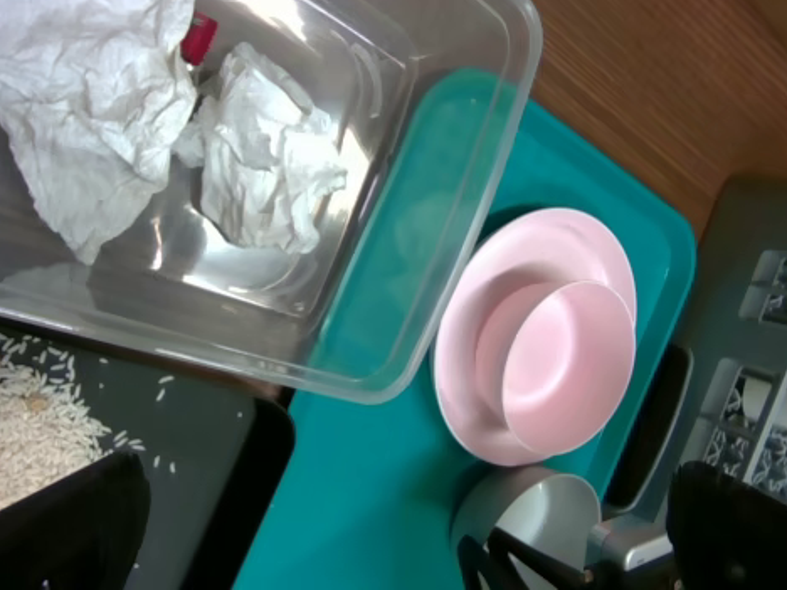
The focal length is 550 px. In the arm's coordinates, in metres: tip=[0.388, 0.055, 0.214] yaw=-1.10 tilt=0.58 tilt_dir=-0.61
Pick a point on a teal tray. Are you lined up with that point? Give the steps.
Teal tray: at (380, 473)
Where the gripper would land: (198, 281)
Offset right in the picture: about 0.106 m
Offset up in the picture: about -0.138 m
Picture right, in the arm's axes = (cos(yaw), sin(yaw)) = (cos(-1.10), sin(-1.10)) = (0.454, -0.891)
Picture up, in the arm's axes = (-sin(yaw), cos(yaw)) = (0.891, 0.454)
Move = offset right * picture right + offset up * picture up = 0.106 * (0.454, -0.891) + (-0.138) * (0.891, 0.454) = (-0.075, -0.157) m
Goal = tip + move = (0.388, 0.055) + (-0.075, -0.157) = (0.313, -0.102) m
Distance to move = sqrt((-0.075)^2 + (-0.157)^2) = 0.174 m
Lined up (within 0.02 m)? 0.174 >= 0.02, so no
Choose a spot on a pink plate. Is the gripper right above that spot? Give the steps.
Pink plate: at (555, 246)
Where the gripper would land: (198, 281)
Offset right in the picture: about 0.242 m
Offset up in the picture: about 0.006 m
Picture right, in the arm's axes = (cos(yaw), sin(yaw)) = (cos(-1.10), sin(-1.10)) = (0.454, -0.891)
Picture up, in the arm's axes = (-sin(yaw), cos(yaw)) = (0.891, 0.454)
Move = offset right * picture right + offset up * picture up = 0.242 * (0.454, -0.891) + 0.006 * (0.891, 0.454) = (0.115, -0.213) m
Goal = tip + move = (0.388, 0.055) + (0.115, -0.213) = (0.503, -0.158) m
Distance to move = sqrt(0.115^2 + (-0.213)^2) = 0.242 m
Lined up (within 0.02 m)? 0.242 >= 0.02, so no
